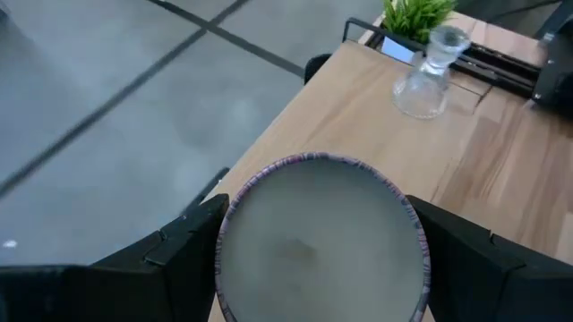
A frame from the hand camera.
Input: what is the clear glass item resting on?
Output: it's sitting on the wooden tabletop.
Input: What's the z-distance of point <183, 200> from the camera in cm?
Output: 134.4
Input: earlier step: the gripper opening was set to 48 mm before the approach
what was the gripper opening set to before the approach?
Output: 48 mm
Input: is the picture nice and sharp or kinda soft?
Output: it's kinda soft and blurry overall.
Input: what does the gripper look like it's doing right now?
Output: it seems to be holding and moving a round object with a patterned rim.
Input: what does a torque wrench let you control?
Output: it lets you control how tightly a bolt or nut gets turned.
Input: How far do you reckon the spot at <319, 241> is from point <410, 188> in cm?
Output: 42.5
Input: How far away from the viewer does the spot at <319, 241> sit in cm?
Output: 8.3
